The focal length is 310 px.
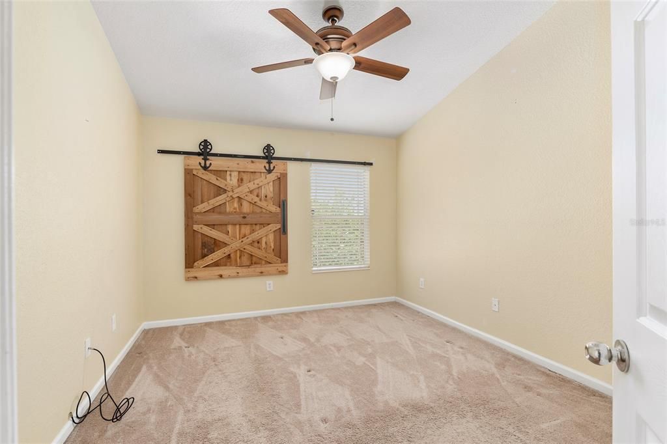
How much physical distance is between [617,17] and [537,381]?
2.38 meters

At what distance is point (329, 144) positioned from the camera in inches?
172

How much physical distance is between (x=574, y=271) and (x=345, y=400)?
188 cm

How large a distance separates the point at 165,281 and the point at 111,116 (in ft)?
6.40

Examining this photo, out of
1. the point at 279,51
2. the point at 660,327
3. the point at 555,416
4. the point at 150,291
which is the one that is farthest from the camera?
the point at 150,291

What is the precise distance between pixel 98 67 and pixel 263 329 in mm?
2760

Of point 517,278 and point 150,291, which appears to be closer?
point 517,278

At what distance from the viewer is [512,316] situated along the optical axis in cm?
277

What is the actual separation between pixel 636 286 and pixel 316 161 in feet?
12.6

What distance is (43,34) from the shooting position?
1481 mm

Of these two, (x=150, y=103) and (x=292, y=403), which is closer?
(x=292, y=403)

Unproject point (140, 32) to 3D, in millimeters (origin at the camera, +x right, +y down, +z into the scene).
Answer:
(-1457, -1427, 2352)

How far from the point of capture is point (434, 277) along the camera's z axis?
3828 mm

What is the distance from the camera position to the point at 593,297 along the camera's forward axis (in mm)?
2148

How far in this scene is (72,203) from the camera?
5.91 ft

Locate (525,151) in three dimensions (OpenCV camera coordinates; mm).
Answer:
(1627, -599, 2645)

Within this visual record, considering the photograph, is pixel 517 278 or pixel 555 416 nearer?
pixel 555 416

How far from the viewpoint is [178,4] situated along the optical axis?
2123 mm

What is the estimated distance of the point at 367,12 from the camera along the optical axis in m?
2.22

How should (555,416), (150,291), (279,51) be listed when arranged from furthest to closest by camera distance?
(150,291) > (279,51) > (555,416)

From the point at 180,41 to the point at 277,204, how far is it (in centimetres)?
210

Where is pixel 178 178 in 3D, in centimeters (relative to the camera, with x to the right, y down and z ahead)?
(-186, -52, 373)

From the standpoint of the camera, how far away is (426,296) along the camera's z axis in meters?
3.97
